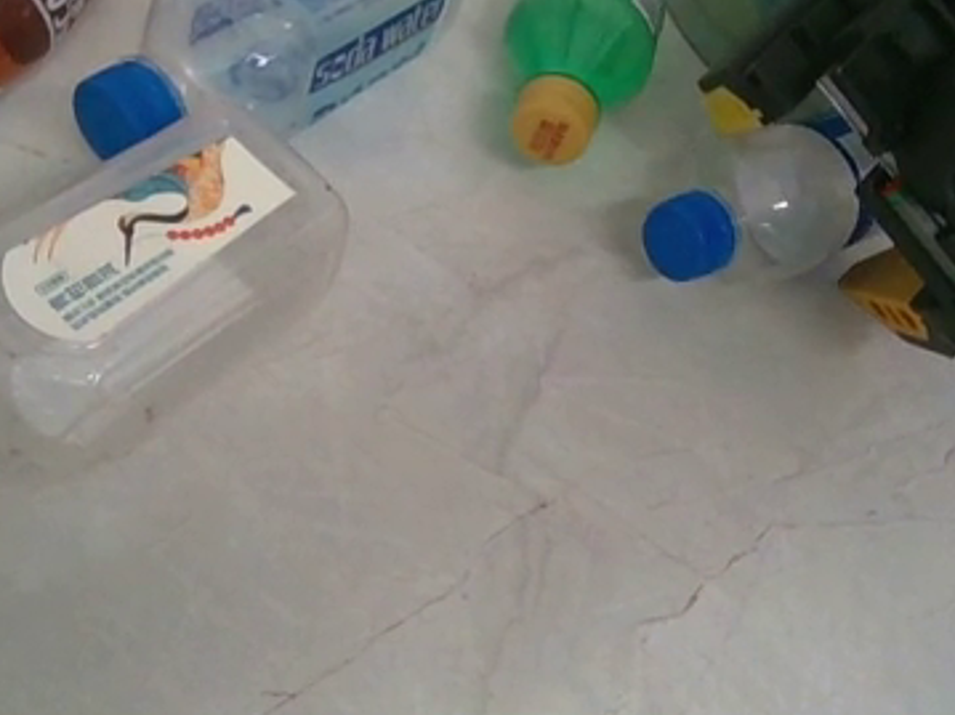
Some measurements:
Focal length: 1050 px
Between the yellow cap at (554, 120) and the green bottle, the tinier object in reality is the yellow cap.
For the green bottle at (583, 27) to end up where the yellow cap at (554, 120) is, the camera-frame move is 12 mm to the left, 38 mm down and 18 mm back.
